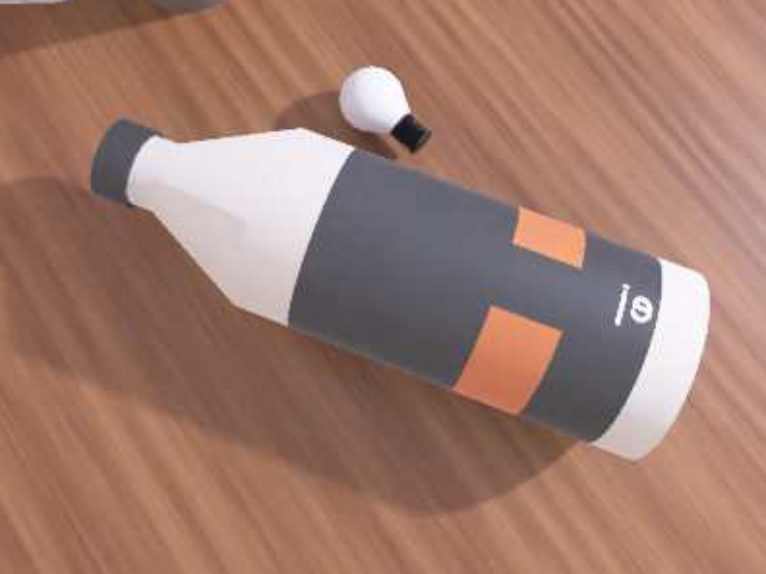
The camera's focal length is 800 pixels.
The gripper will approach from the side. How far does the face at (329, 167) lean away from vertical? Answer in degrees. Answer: 59
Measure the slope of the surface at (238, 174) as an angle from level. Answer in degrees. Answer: 28
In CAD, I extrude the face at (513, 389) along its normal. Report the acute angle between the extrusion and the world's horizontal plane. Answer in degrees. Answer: 32
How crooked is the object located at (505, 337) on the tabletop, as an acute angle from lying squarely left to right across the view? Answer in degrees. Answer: 21
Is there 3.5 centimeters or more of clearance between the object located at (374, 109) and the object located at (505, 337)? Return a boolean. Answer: False
